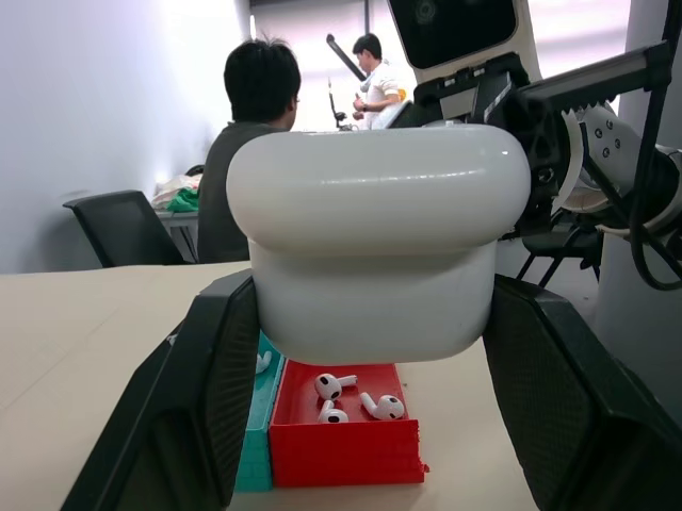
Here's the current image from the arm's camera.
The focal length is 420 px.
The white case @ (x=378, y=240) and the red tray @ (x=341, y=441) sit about 16.5 cm from each other.
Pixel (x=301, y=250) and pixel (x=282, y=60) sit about 121.2 cm from each other.
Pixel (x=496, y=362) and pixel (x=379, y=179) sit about 4.7 cm from each other.
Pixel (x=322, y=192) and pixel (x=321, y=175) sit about 0.3 cm from each other.
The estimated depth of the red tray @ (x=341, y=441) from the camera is 21.1 cm.
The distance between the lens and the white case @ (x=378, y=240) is 7.7 cm.
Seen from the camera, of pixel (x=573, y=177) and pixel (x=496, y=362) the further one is pixel (x=573, y=177).
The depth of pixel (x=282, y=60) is 115.4 cm.
